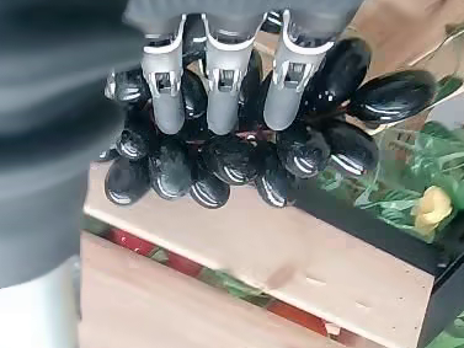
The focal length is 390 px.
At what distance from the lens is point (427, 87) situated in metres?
0.17

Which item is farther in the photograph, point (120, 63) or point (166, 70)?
point (166, 70)

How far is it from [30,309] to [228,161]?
0.12 metres

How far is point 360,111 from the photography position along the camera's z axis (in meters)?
0.18

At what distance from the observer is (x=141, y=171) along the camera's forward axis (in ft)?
0.61

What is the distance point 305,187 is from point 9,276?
0.28 meters

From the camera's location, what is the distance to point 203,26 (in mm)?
151

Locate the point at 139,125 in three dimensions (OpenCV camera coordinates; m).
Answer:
(-0.043, -0.022, 0.180)

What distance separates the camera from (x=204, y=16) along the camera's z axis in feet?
0.46

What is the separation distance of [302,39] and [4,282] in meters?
0.11

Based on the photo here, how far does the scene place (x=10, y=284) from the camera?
2.74 inches

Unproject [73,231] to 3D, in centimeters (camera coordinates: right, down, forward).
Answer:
(-3.1, 1.1, 7.2)

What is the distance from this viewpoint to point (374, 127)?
184 mm

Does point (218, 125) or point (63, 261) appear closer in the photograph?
point (63, 261)

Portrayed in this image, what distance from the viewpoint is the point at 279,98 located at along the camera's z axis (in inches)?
6.22

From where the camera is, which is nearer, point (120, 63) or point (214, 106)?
point (120, 63)
